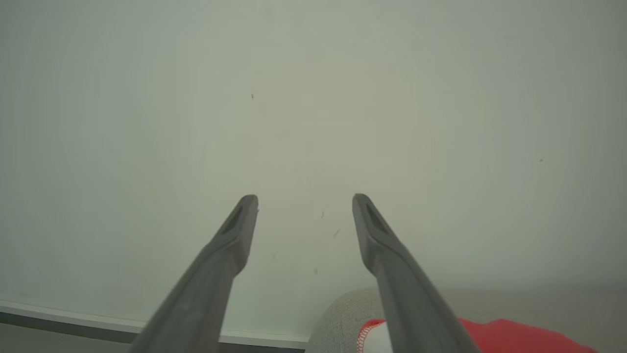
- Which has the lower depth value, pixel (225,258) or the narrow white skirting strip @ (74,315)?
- Pixel (225,258) is nearer.
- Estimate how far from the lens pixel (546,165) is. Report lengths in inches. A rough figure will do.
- 18 in or so.
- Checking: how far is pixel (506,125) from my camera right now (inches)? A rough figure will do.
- 17 in from the camera.
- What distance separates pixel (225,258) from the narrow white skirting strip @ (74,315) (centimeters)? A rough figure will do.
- Close to 73 cm.
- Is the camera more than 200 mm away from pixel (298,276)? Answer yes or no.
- yes
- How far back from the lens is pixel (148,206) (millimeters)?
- I'd estimate 454 mm.
